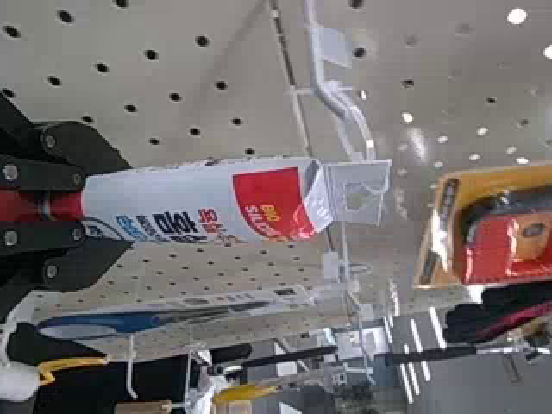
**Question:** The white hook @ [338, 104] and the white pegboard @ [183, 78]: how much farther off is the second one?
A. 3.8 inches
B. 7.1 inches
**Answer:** A

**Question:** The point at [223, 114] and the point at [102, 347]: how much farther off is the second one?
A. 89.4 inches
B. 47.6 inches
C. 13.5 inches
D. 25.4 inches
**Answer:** C

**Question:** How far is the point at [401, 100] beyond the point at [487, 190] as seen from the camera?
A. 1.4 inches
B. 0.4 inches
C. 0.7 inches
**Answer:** A

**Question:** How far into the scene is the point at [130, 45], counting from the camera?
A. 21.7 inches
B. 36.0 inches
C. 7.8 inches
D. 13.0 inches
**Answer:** C

